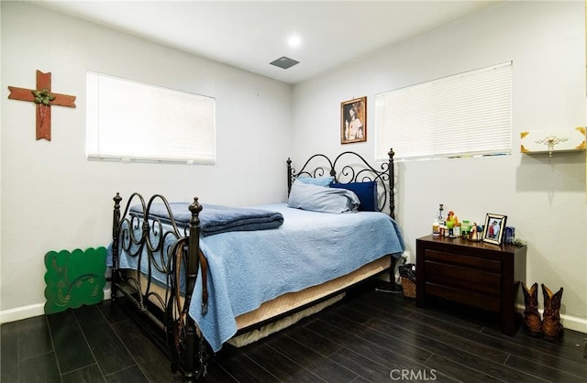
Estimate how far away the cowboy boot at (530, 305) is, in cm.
203.1
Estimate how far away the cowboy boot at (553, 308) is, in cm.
195.0
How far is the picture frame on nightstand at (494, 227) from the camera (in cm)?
225.8
